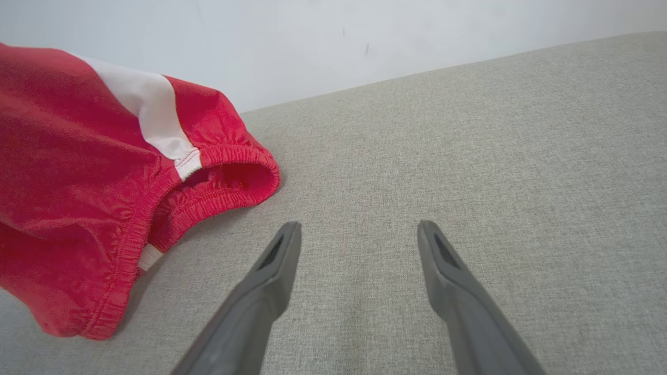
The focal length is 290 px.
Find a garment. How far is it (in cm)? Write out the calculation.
Pixel: (126, 153)
Edge pixels: (101, 338), (138, 72)
Span in the image = √((138 - 101)² + (338 - 72)²) = 269 px
Actual span ≈ 17.6 cm
Distance from the camera = focal length · actual span / span in the image = 290 · 17.6 / 269 = 19.0 cm
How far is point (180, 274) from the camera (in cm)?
20.8
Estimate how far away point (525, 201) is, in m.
0.183
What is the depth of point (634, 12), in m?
0.419
